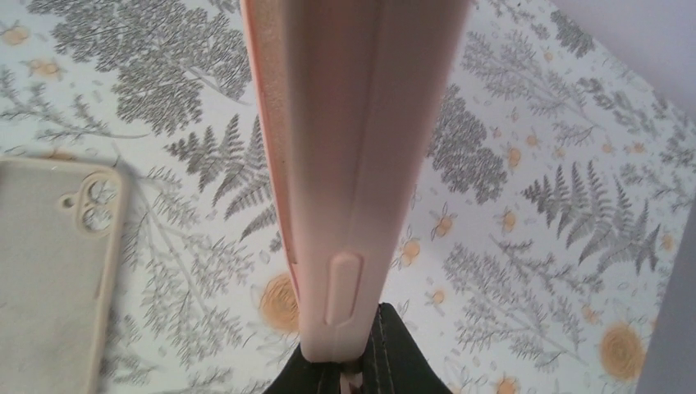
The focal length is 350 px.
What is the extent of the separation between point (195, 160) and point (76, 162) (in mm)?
71

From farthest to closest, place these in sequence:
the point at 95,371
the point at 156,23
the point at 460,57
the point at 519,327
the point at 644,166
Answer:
the point at 644,166 → the point at 460,57 → the point at 519,327 → the point at 156,23 → the point at 95,371

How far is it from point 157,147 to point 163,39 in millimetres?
82

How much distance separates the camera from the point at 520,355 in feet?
0.918

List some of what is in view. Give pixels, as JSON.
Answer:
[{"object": "pink phone case", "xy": [362, 123]}]

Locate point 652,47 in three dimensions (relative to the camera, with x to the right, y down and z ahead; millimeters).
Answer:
(302, -153, 349)

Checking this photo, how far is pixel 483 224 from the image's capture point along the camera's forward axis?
0.958ft

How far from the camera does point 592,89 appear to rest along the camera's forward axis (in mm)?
351

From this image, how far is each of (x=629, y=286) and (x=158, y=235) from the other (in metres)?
0.396

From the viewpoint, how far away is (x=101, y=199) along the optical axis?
0.225m

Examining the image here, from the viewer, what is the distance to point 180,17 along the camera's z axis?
0.853ft

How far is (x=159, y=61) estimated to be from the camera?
25.0cm

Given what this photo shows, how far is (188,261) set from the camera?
232mm

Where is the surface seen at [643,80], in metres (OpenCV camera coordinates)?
(0.313, -0.127, 0.372)

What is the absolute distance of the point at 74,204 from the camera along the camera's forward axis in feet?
0.720

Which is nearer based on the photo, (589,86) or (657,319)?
(657,319)

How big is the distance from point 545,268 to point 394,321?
27.2 centimetres

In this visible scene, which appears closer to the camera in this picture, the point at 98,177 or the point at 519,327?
the point at 98,177
